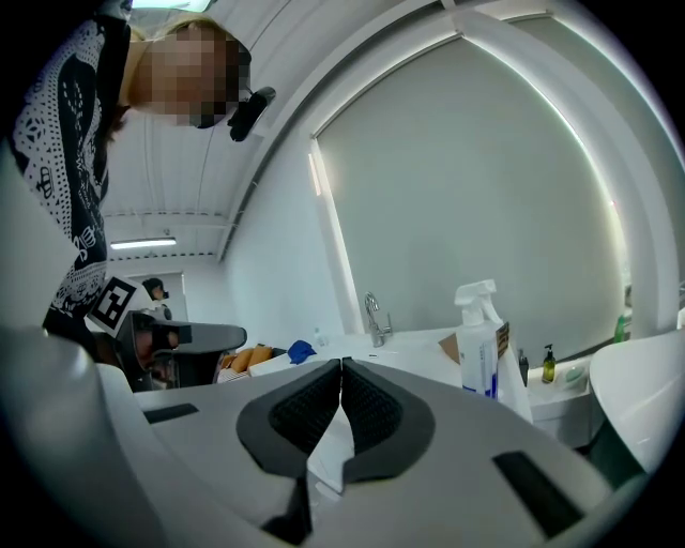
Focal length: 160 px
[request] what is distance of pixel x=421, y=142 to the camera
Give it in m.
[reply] 0.696 m.
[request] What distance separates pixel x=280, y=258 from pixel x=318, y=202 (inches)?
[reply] 25.0 in.
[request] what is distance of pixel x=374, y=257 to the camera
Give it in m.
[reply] 0.977 m.
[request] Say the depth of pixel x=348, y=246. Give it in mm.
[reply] 1111 mm.
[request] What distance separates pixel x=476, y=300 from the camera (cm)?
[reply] 17.8 cm.
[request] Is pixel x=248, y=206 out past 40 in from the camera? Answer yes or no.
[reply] Yes.
